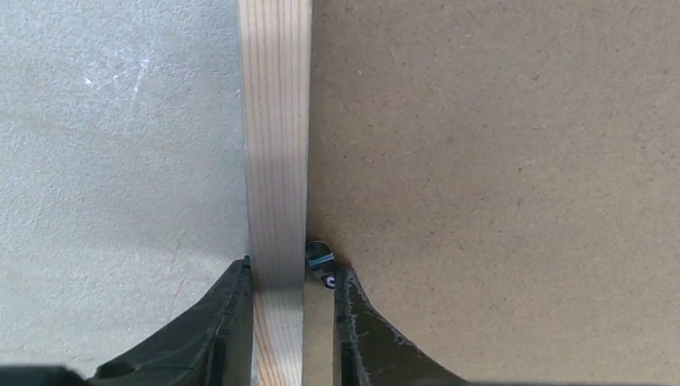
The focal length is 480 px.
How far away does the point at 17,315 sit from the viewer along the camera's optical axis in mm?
158

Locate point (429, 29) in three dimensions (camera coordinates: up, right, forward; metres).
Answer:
(0.039, 0.021, 0.116)

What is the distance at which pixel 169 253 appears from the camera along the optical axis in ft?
0.489

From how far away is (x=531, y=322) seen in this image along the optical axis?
0.186 m

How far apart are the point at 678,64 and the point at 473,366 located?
0.132 m

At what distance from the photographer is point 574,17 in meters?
0.118

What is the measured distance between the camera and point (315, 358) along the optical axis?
0.179 metres

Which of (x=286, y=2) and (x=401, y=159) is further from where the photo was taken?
(x=401, y=159)

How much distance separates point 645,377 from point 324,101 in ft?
0.663

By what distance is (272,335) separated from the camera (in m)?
0.156

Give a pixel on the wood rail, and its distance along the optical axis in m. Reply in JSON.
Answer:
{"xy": [277, 89], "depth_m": 0.112}

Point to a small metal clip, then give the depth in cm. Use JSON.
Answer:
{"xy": [319, 258], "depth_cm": 14.6}

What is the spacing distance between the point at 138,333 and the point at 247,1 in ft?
0.413

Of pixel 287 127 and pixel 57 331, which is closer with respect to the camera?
pixel 287 127

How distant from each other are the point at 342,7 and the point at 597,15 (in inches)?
2.45

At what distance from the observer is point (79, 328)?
0.542ft

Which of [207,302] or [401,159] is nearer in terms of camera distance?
[207,302]

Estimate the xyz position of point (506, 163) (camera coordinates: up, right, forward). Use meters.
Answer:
(0.008, 0.048, 0.141)

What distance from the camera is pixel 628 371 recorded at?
0.216m
